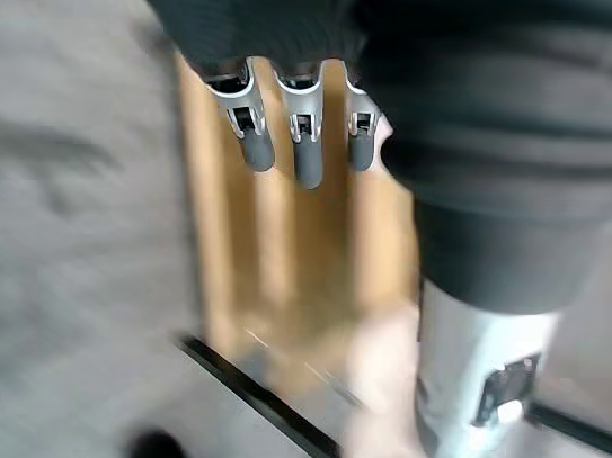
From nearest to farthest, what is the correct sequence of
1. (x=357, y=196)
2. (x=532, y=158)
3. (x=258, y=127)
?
(x=532, y=158), (x=258, y=127), (x=357, y=196)

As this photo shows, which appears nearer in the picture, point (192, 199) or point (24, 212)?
point (24, 212)

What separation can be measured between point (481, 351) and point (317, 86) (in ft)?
0.310

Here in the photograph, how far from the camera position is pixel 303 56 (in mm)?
73

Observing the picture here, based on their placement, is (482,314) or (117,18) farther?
(117,18)

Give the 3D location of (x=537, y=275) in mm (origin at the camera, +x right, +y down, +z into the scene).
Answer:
(44, 9, 61)

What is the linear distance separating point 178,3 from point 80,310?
2.213 feet

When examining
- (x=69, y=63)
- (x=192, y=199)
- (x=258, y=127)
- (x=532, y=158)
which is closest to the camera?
(x=532, y=158)

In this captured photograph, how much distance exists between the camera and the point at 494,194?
0.058 metres

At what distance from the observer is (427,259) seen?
7.6 cm

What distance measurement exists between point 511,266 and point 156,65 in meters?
0.687

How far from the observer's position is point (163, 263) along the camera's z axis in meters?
0.693

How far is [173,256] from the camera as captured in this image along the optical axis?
2.308 feet

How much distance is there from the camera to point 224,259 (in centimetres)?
64.7

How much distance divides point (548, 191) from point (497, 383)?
1.70 inches

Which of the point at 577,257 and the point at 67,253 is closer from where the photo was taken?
the point at 577,257

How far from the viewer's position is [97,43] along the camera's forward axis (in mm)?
548

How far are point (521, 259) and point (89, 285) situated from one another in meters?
0.688

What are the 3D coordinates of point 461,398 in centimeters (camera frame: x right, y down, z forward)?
(3.5, 3.9, 7.5)

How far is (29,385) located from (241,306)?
1.120 feet

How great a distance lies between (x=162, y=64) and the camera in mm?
620

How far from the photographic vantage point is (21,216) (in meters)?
0.534

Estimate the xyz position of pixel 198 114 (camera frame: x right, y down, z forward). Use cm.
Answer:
(-17.4, -19.0, 57.8)
